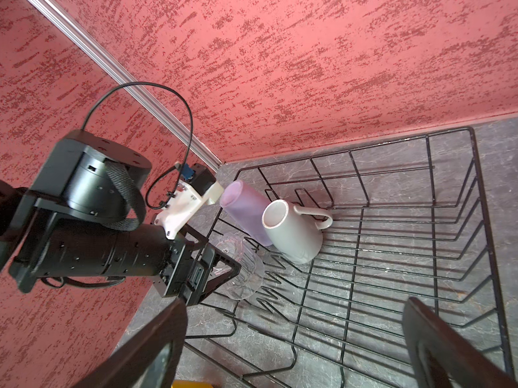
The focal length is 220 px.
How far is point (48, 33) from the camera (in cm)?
55.8
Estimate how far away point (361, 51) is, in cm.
40.3
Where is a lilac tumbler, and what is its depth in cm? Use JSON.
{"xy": [243, 203], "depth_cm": 40.8}
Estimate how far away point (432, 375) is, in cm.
7.9
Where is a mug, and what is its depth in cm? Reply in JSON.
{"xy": [294, 231], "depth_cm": 35.7}
